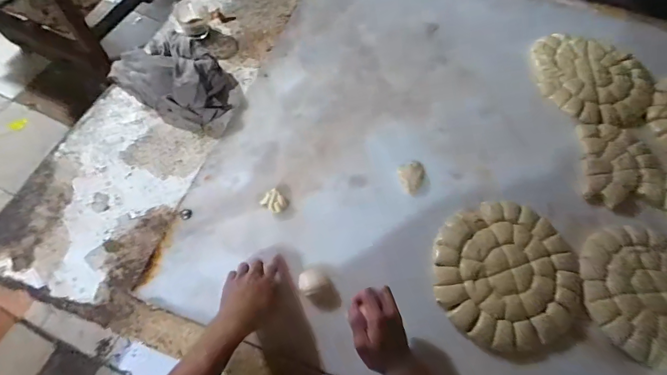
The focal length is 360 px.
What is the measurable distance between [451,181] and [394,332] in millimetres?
367

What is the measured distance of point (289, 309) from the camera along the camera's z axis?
2.152 feet

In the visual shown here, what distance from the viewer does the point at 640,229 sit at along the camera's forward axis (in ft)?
2.47

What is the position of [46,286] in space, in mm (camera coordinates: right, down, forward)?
(-513, 177, 648)

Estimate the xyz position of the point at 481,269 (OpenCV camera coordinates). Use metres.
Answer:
(0.281, 0.156, 0.687)

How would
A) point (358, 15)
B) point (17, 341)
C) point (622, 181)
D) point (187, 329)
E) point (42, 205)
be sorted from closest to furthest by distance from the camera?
1. point (187, 329)
2. point (42, 205)
3. point (622, 181)
4. point (358, 15)
5. point (17, 341)

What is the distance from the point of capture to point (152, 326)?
2.068 ft

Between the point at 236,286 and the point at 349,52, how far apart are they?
68.5 cm

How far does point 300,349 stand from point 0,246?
0.58 meters

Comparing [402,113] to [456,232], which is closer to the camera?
[456,232]

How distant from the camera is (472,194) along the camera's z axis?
0.75m

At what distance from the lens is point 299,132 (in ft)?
2.68

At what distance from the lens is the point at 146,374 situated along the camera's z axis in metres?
1.46

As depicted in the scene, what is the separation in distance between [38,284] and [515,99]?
1108mm

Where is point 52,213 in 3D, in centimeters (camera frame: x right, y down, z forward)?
(-54.1, 5.1, 69.9)

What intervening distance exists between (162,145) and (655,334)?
3.368 ft

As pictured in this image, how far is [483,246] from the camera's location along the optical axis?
2.349 feet

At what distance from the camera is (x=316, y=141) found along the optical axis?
0.81 meters

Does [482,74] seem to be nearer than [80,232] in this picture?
No

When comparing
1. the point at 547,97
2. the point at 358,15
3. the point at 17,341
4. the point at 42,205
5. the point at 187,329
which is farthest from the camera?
the point at 17,341

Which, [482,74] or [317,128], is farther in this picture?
[482,74]

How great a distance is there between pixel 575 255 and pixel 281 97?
0.70m

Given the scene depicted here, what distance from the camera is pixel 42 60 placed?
205.4 centimetres
